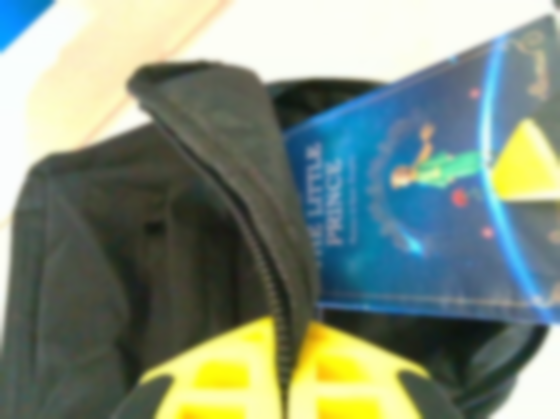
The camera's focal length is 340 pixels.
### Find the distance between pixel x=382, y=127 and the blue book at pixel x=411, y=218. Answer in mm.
approx 61 mm

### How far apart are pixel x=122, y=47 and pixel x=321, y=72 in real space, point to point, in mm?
Around 278 mm, point to point.

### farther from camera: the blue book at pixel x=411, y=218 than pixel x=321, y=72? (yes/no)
No.

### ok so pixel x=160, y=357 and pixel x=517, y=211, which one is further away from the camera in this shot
Pixel x=160, y=357 lies farther out.

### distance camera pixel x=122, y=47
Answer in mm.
Estimated at 468 mm.

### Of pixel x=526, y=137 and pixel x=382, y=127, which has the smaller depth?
pixel x=526, y=137

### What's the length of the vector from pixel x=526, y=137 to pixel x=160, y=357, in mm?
Approximately 296 mm.

